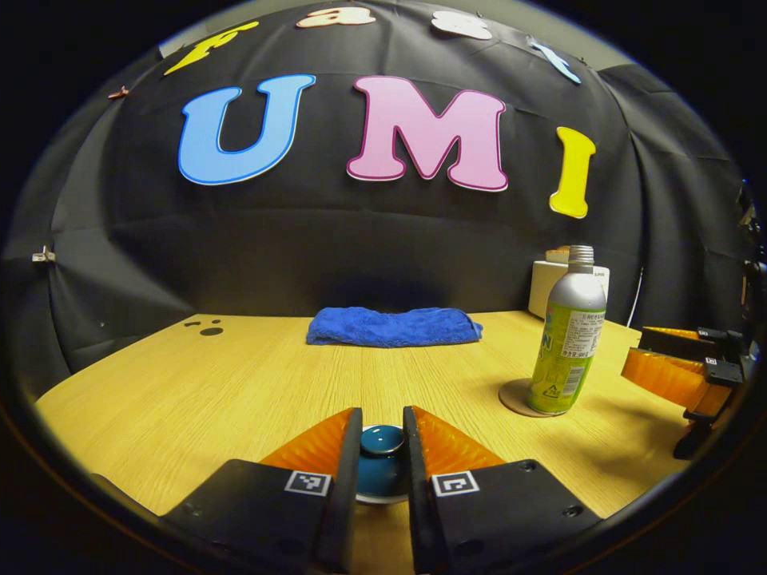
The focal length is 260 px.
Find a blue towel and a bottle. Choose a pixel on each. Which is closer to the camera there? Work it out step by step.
Blue towel: pixel (432, 326), depth ≈ 50.0 cm
Bottle: pixel (574, 318), depth ≈ 17.5 cm
Depths: 17.5 < 50.0
Answer: bottle
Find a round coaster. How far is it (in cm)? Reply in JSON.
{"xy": [514, 390], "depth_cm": 25.7}
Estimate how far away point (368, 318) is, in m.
0.53
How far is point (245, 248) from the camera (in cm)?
50.3
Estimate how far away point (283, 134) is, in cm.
40.5
